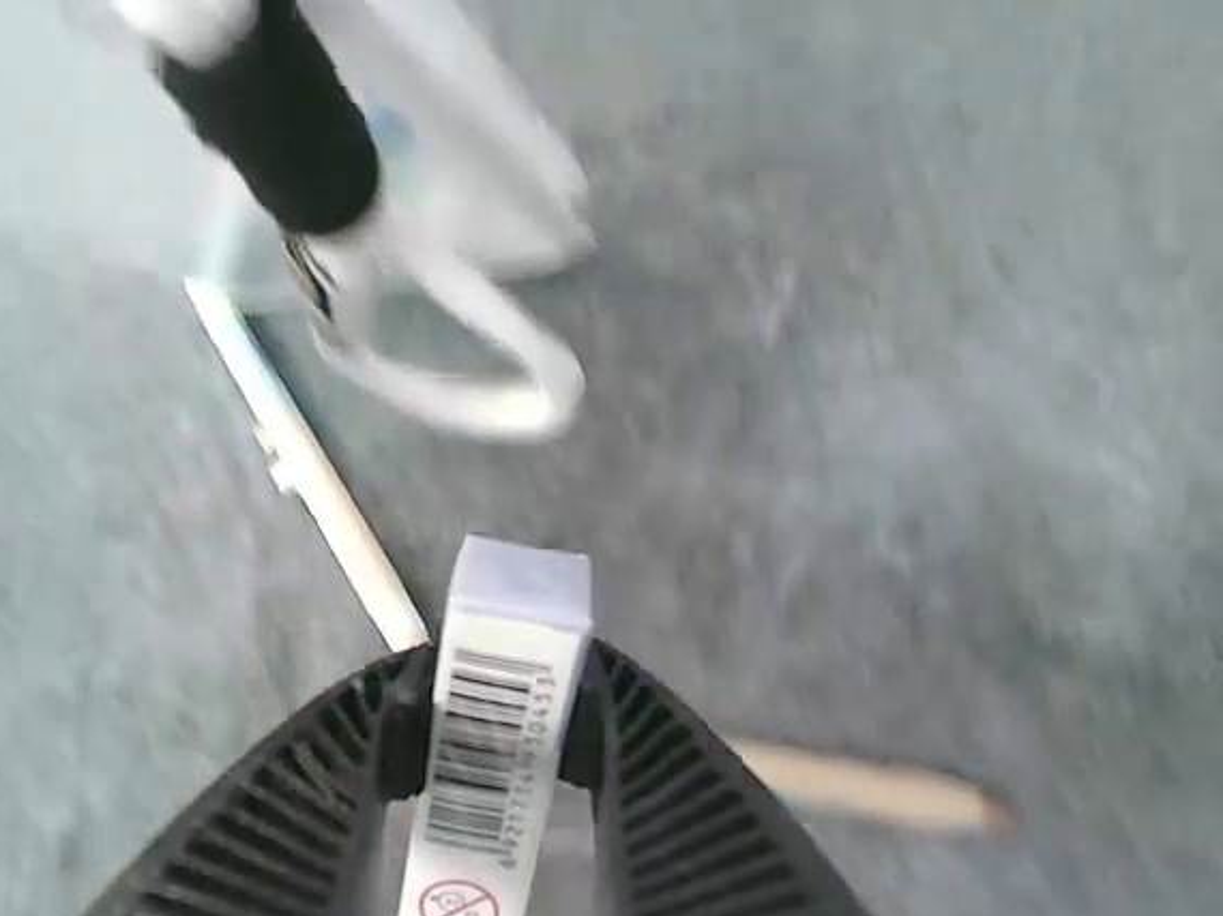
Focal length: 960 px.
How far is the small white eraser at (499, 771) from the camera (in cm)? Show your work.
Real span ~ 1.6 cm
Edges: (428, 759), (555, 781)
Span in the image = sqrt((555 - 428)**2 + (781 - 759)**2) = 129 px
Depth = focal length * real span / span in the image = 960 * 1.6 / 129 = 11.9 cm
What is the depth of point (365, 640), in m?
0.28
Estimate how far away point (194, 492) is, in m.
0.31
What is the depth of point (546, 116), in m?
0.32
